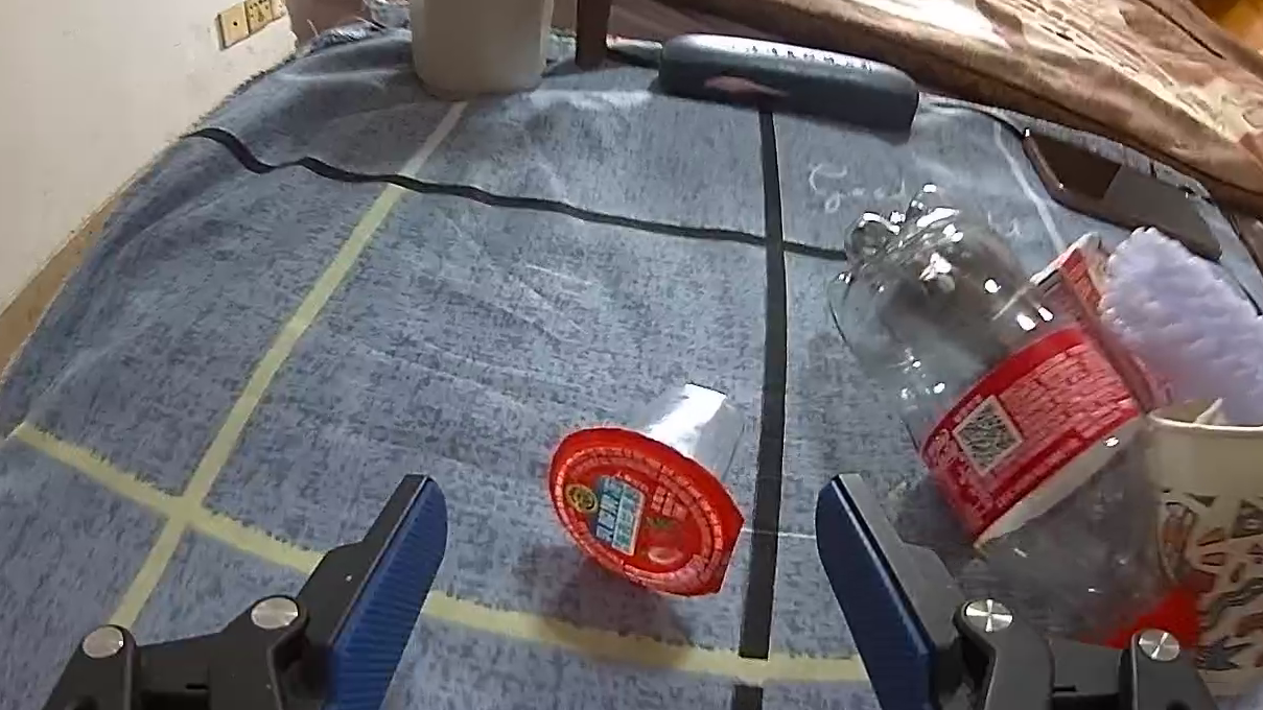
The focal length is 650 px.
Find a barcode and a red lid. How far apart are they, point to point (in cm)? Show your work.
Barcode: at (988, 438), depth ≈ 13.6 cm
Red lid: at (651, 513), depth ≈ 13.3 cm
Offset in the image plane ≈ 8.3 cm
Depth offset = 13.6 - 13.3 = 0.3 cm
Total distance = √(offset in the image plane² + depth offset²) = √(8.3² + 0.3²) = 8.3 cm
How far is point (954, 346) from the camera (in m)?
0.150
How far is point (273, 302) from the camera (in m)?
0.197
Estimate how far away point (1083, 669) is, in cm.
6.1
